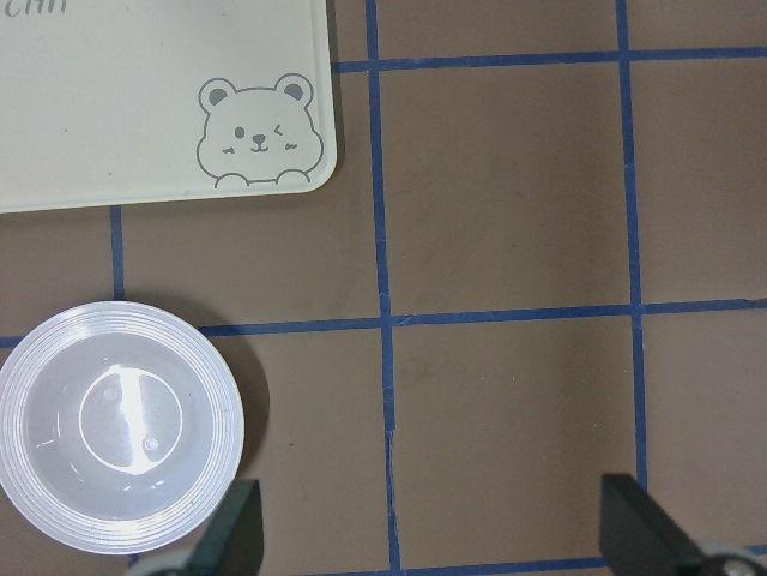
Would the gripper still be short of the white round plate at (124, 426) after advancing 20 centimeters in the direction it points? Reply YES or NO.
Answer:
YES.
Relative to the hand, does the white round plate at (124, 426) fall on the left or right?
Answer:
Left.
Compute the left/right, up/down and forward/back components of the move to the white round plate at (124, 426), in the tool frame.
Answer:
Left: 25.6 centimeters, down: 10.3 centimeters, forward: 34.6 centimeters.
